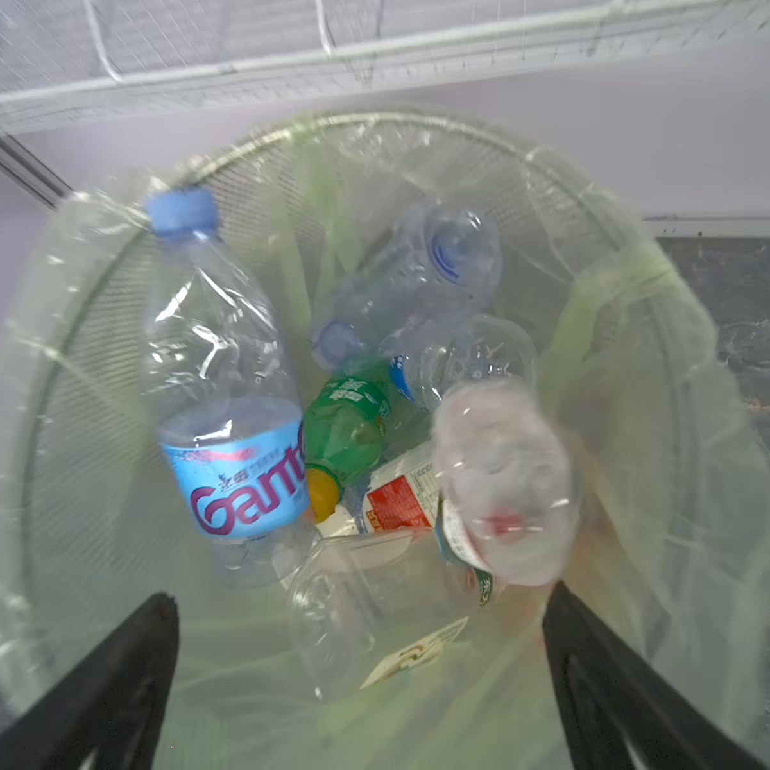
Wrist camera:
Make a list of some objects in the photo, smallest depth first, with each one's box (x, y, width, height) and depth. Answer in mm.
- clear plastic bottle: [391, 314, 145, 97]; 225 mm
- green plastic bottle: [304, 361, 87, 161]; 292 mm

